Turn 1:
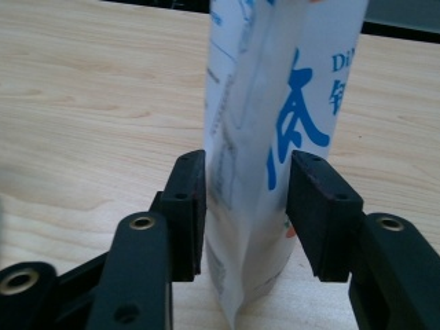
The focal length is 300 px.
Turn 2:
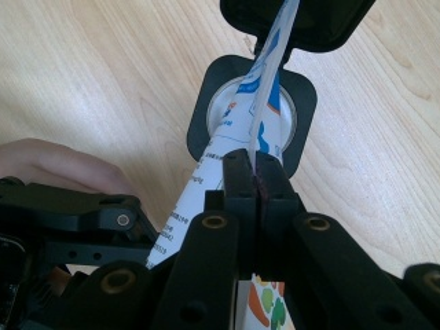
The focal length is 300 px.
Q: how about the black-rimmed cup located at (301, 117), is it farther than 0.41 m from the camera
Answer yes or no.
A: no
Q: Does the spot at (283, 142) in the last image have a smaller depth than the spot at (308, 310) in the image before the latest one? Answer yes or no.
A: no
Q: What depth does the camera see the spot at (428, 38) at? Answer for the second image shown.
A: about 0.266 m
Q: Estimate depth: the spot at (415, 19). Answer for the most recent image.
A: about 0.267 m
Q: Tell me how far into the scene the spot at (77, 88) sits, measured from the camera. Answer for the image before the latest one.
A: about 0.298 m
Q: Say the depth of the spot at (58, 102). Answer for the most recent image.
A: about 0.274 m
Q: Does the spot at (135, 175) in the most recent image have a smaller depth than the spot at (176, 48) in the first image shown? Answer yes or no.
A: yes
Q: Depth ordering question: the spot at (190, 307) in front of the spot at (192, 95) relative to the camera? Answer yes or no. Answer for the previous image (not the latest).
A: yes
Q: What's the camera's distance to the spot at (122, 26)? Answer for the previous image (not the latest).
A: about 0.395 m
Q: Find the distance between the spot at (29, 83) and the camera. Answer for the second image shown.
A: about 0.275 m
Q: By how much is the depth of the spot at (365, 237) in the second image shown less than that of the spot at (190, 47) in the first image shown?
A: 0.088 m
